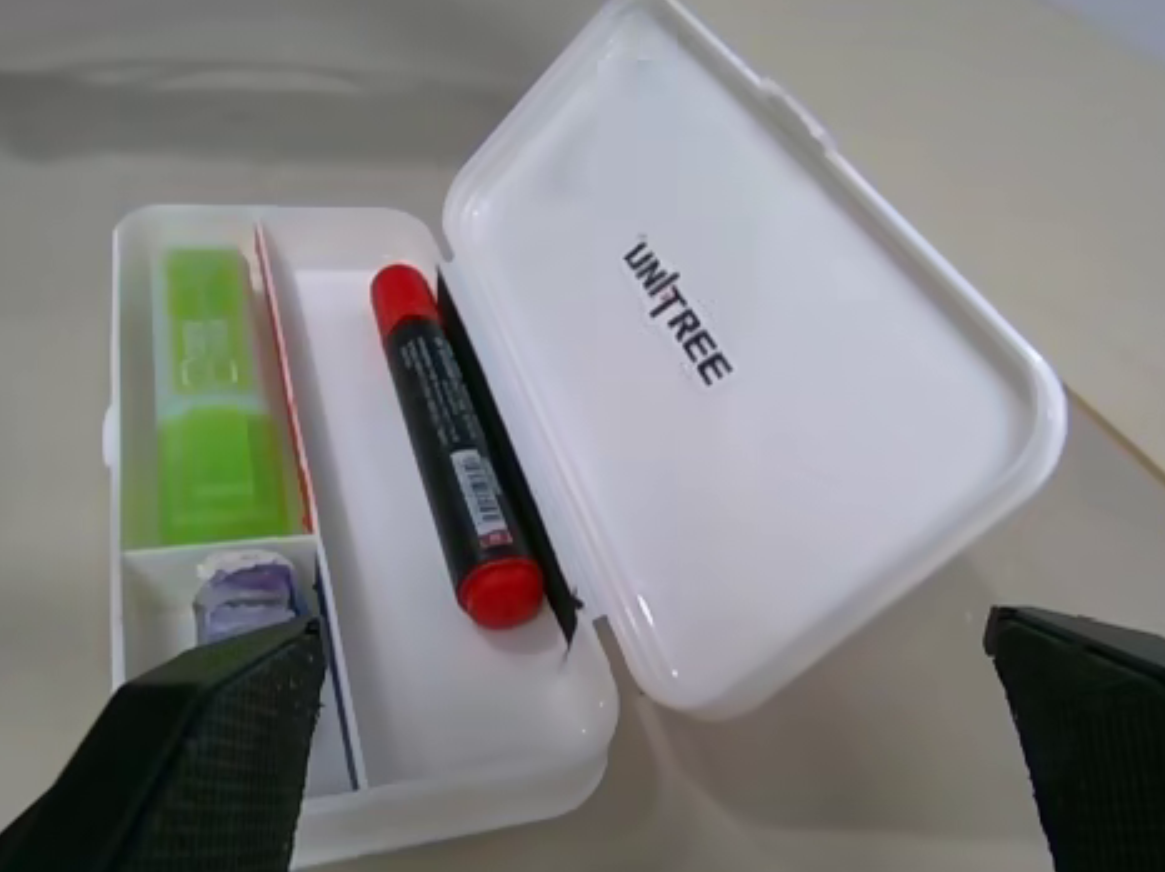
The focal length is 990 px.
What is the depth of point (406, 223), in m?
0.278
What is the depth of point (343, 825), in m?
0.155
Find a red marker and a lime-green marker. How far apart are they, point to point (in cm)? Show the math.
Red marker: at (453, 445), depth ≈ 20.9 cm
Lime-green marker: at (211, 393), depth ≈ 21.3 cm
Gap in the image plane ≈ 5.4 cm
Depth gap = 21.3 - 20.9 = 0.4 cm
Straight-line distance = sqrt(gap in the image plane^2 + depth gap^2) = sqrt(5.4^2 + 0.4^2) = 5.4 cm
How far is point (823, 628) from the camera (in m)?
0.156
